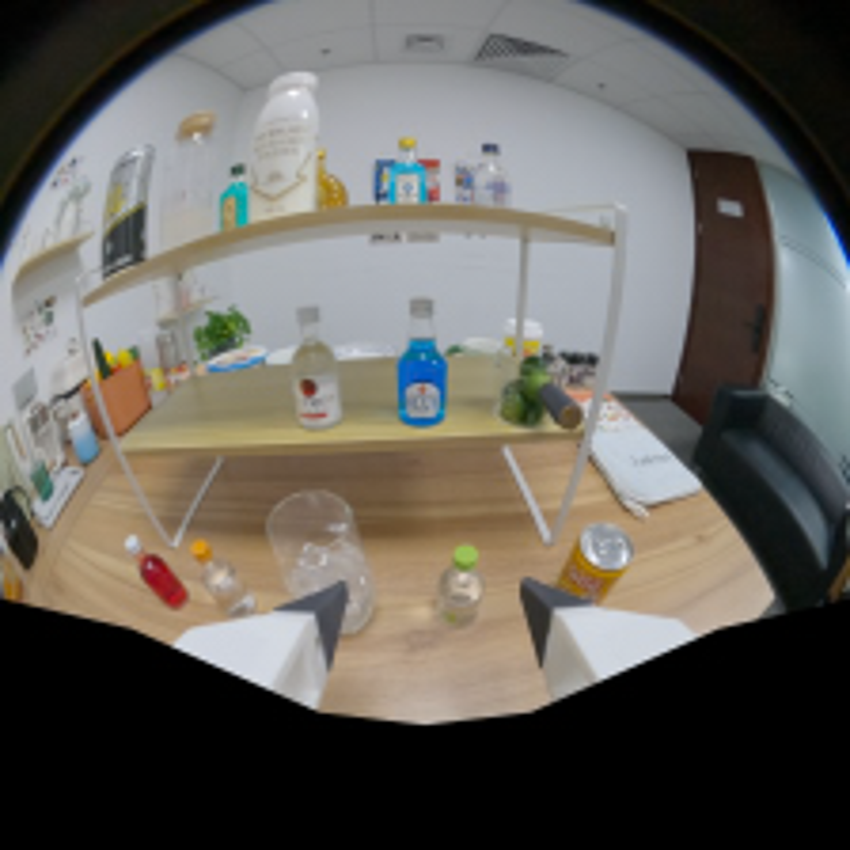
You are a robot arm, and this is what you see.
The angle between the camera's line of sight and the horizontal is 30 deg.
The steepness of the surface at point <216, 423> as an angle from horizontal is 0 deg.
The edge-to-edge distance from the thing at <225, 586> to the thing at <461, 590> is 17.8cm.
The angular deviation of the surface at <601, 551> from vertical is 85 deg.
